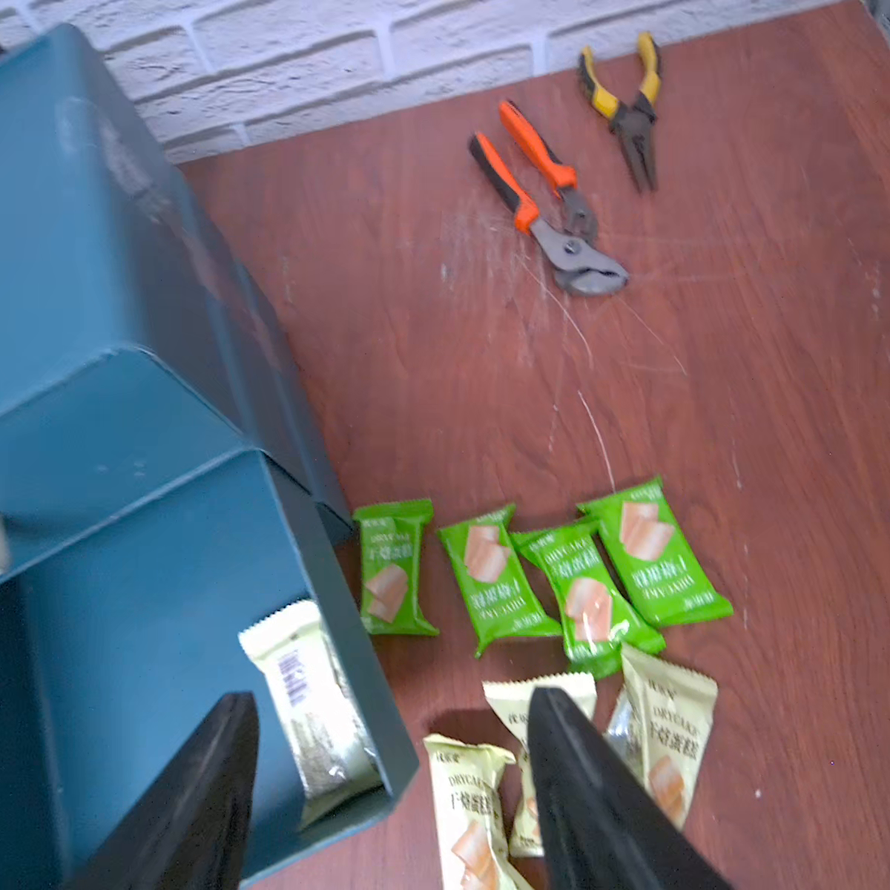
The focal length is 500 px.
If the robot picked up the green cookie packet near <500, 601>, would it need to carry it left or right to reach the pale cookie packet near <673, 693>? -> Right
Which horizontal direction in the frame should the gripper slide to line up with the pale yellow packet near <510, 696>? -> Right
